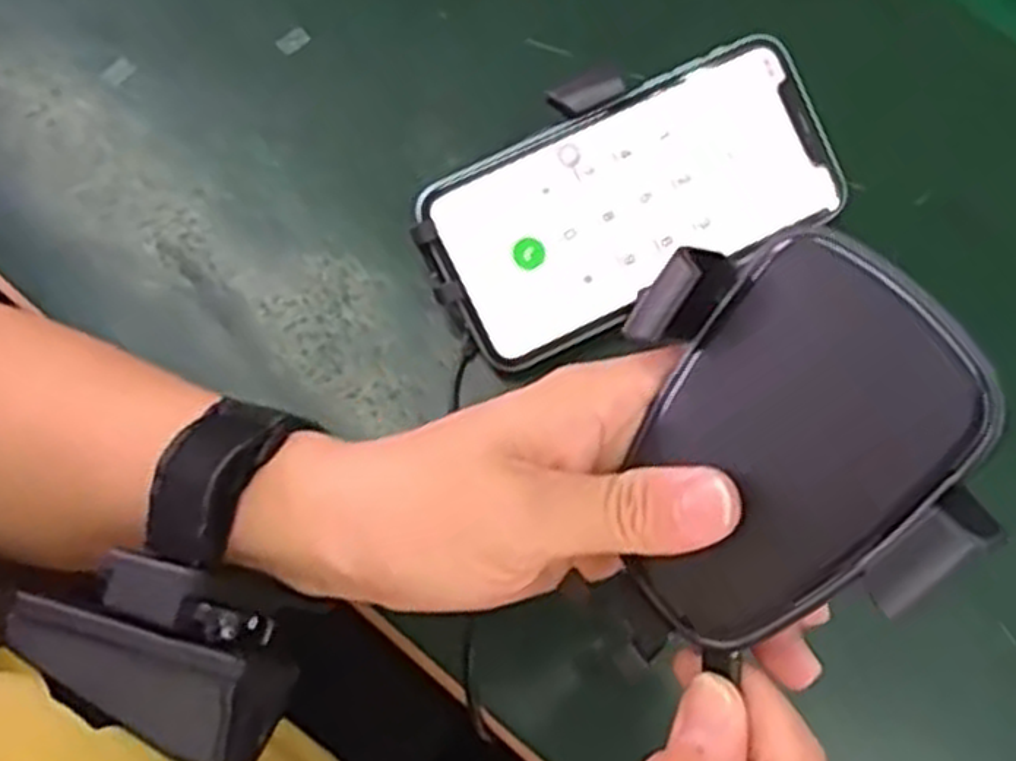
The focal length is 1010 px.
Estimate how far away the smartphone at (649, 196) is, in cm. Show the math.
Edge pixels: (438, 300), (817, 115)
True size across the view: about 15.5 cm
Apparent size = sqrt((817 - 438)^2 + (300 - 115)^2) = 422 px
Distance = focal length * true size / apparent size = 1010 * 15.5 / 422 = 37.1 cm
